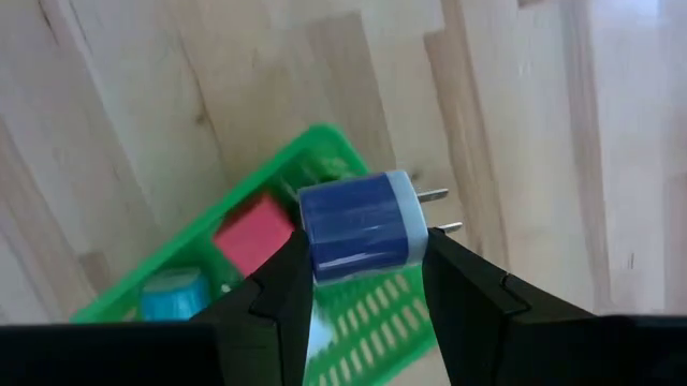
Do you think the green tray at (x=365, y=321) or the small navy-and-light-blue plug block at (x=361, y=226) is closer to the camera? The small navy-and-light-blue plug block
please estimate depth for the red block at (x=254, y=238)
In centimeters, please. 16.0 centimeters
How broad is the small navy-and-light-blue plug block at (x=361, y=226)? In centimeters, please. 3.3 centimeters
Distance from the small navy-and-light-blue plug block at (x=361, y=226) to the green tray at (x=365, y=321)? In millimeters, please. 108 millimeters
